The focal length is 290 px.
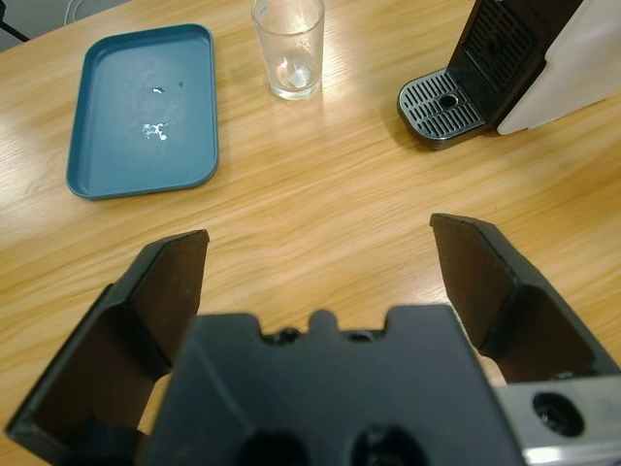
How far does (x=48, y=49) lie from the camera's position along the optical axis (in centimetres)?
38.3

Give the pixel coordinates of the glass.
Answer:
[286, 49]

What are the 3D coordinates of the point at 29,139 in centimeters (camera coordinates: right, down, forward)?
(-35.3, -13.8, 34.3)

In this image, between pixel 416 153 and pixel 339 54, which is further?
pixel 339 54

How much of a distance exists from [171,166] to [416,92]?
288 mm

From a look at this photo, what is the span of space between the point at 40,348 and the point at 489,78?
0.514m

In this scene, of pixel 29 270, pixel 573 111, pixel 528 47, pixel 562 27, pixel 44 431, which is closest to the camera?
pixel 44 431

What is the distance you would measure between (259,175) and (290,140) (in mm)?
57

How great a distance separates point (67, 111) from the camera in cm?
35.4

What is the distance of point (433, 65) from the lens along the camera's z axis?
362 mm

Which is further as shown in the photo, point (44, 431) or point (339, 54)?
point (339, 54)

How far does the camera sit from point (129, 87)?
1.177 ft

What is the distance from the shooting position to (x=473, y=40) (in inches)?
10.92

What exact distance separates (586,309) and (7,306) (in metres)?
0.583

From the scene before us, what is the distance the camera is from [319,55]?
31.3 centimetres

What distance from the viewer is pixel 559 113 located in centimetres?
32.3

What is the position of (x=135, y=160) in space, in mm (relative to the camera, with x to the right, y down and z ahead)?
(-209, -105, 330)

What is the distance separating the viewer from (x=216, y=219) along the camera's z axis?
31.1cm
